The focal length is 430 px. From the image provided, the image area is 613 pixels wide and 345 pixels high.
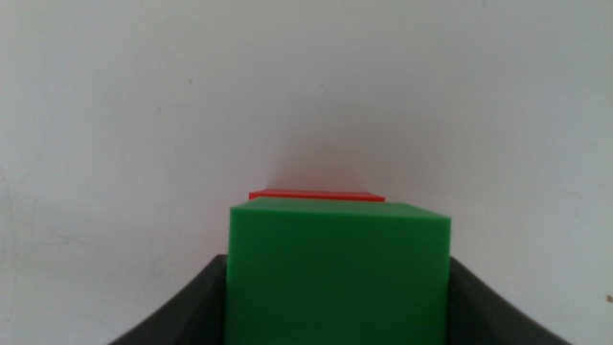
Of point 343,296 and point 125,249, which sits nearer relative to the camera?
point 343,296

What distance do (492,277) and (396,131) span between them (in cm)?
8.5

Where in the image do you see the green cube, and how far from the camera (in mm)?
[337, 278], 103 mm

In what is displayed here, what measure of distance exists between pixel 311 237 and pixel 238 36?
13.4 cm

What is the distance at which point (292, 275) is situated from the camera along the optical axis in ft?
0.339

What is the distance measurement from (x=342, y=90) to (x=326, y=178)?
1.70 inches

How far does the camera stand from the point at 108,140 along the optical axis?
0.209m

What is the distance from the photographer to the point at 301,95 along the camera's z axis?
208 mm

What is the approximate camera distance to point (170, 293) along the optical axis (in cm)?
21.0

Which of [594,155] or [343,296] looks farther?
[594,155]

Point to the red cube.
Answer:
(316, 195)

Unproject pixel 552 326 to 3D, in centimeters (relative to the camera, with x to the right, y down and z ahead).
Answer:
(12.0, 7.5, 21.2)

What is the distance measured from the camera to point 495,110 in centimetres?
21.4

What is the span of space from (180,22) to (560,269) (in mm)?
219

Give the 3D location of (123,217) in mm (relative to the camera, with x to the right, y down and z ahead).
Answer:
(-89, 22, 210)

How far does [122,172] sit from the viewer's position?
21.0 cm

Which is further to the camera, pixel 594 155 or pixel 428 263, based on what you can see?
pixel 594 155

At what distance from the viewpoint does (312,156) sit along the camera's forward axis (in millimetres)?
208

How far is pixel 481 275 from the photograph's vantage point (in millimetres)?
212
